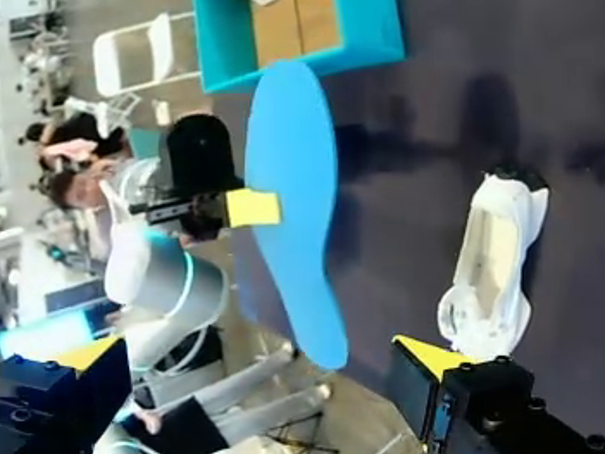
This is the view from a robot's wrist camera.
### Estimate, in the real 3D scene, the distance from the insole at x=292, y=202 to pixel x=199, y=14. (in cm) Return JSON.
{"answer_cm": 57.6}

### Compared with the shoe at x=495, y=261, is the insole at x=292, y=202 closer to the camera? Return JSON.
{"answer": true}

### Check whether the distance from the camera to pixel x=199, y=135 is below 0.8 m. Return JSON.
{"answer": true}

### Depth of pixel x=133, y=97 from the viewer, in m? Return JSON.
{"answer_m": 3.586}

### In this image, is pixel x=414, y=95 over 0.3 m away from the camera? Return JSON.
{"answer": true}

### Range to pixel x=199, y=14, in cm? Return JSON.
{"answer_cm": 61.1}

